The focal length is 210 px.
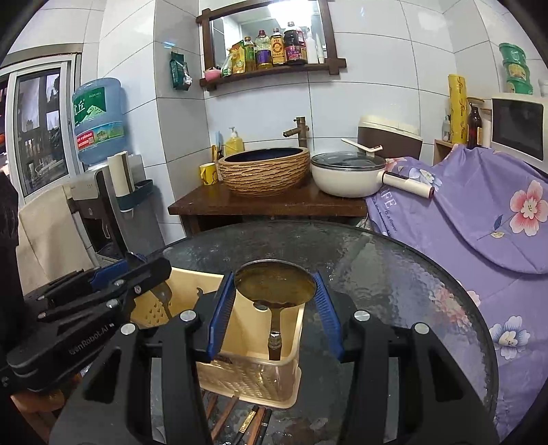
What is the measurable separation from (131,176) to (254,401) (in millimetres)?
843

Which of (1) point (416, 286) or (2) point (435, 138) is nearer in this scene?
(1) point (416, 286)

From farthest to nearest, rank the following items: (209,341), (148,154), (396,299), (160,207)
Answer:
(160,207) → (148,154) → (396,299) → (209,341)

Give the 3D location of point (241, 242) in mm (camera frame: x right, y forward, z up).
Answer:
(-81, 526, -52)

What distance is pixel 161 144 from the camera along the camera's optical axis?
2.557ft

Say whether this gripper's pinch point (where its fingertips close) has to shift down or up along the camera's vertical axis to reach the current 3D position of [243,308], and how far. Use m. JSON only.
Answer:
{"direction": "down", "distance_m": 0.045}

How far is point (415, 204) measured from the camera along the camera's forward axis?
55.4cm

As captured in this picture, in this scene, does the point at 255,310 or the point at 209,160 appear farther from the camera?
the point at 209,160

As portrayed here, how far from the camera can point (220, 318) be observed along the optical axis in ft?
0.264

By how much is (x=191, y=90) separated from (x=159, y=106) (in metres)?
0.280

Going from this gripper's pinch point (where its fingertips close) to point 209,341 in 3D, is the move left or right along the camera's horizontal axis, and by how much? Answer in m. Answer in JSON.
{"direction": "left", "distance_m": 0.024}

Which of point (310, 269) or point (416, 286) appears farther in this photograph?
point (310, 269)

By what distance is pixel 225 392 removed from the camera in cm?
18.8

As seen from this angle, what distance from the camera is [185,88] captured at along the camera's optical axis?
2.667 feet

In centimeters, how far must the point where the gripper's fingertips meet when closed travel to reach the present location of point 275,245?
37.1

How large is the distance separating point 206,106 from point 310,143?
2.092ft

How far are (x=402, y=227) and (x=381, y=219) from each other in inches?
3.07

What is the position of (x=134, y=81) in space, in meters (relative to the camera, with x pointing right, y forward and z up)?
(-0.646, 0.655, 0.649)

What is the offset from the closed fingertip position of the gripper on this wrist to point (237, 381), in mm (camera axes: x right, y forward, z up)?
(-33, 14, -103)

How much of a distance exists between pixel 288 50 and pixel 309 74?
176mm

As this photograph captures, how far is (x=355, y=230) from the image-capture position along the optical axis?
519 millimetres

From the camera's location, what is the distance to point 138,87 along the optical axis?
666mm

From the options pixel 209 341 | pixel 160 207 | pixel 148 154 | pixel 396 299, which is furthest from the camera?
pixel 160 207

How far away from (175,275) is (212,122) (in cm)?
113.1

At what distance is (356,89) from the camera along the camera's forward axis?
84.6 cm

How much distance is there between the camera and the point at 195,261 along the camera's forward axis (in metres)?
0.465

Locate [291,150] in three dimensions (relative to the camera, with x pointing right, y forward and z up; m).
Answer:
(0.085, 0.950, 0.332)
